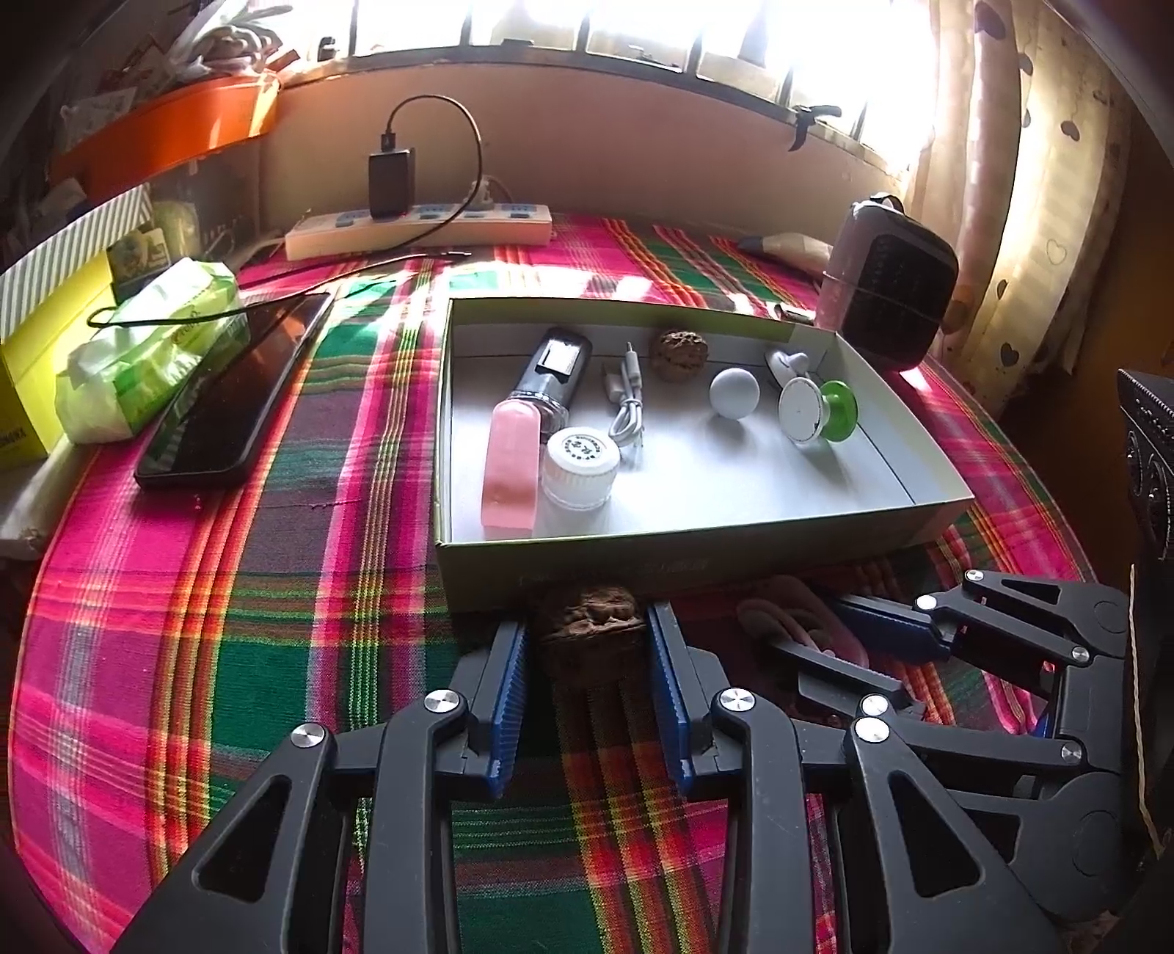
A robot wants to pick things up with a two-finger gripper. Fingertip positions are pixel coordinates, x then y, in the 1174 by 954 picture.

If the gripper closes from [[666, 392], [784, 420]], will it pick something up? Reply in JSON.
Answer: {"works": false, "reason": "blocked"}

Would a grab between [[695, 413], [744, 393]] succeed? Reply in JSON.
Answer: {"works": true}

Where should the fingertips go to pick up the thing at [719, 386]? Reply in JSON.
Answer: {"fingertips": [[694, 400], [762, 418]]}

